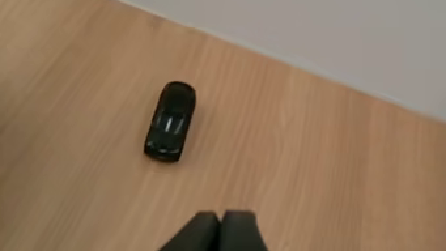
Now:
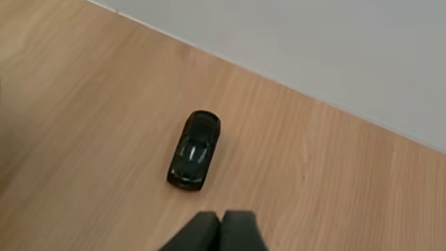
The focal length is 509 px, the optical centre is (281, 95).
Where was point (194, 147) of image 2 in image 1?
[170, 118]
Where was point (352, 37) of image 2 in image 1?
[325, 0]
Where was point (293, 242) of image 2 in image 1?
[274, 208]
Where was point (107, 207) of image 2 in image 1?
[84, 182]
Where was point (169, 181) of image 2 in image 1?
[146, 153]
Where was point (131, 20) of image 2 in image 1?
out of view
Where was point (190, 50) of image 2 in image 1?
[162, 22]
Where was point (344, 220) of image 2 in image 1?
[324, 184]
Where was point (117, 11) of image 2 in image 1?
out of view
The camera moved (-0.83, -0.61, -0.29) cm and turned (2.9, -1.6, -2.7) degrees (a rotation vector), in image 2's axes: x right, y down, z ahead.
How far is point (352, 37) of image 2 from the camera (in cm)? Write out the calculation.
Same point in image 1: (325, 0)
Lens distortion: small
Corrected for the turn = (325, 0) rotated by (-2.9, 1.6, 2.7) degrees = (343, 29)
Parallax in x = 343 - 352 = -9 px, too small to triangulate
Depth by eye ~ 43.1 cm
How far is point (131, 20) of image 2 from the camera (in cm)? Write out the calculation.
Same point in image 1: out of view, so can't triangulate
Depth by eye ~ 47.5 cm
